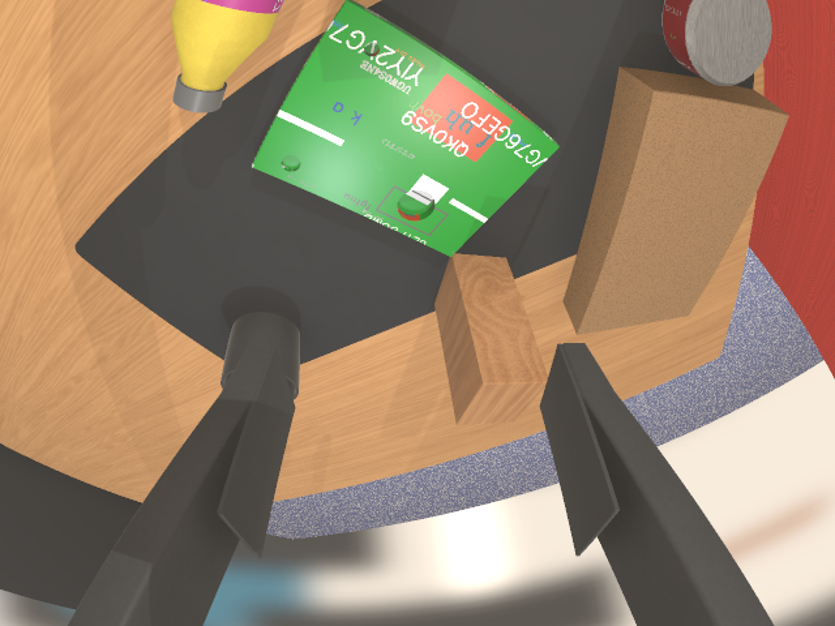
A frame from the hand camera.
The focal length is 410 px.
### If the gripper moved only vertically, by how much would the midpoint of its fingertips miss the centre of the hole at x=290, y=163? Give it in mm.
77

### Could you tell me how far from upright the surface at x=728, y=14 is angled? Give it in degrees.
90

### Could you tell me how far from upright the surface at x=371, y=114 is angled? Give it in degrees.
90

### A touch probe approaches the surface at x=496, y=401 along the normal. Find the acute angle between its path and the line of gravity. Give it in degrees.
0

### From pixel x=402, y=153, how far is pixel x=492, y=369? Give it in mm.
157

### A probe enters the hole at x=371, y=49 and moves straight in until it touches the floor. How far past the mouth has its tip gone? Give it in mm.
8

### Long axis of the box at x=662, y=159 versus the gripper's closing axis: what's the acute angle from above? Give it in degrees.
87

